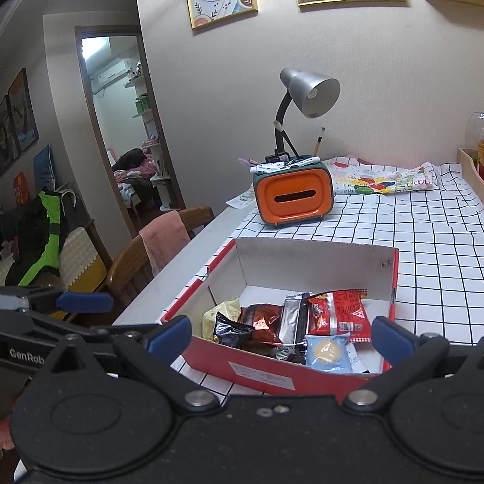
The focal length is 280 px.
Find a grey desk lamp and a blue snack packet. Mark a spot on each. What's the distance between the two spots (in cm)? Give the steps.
Grey desk lamp: pixel (314, 93), depth ≈ 64.0 cm
Blue snack packet: pixel (326, 352), depth ≈ 32.7 cm
Gap across the image ≈ 54.4 cm
Depth gap = 64.0 − 32.7 = 31.3 cm
Distance = √(gap across the image² + depth gap²) = √(54.4² + 31.3²) = 62.8 cm
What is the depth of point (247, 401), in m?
0.055
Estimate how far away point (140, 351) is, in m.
0.073
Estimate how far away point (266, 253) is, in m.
0.482
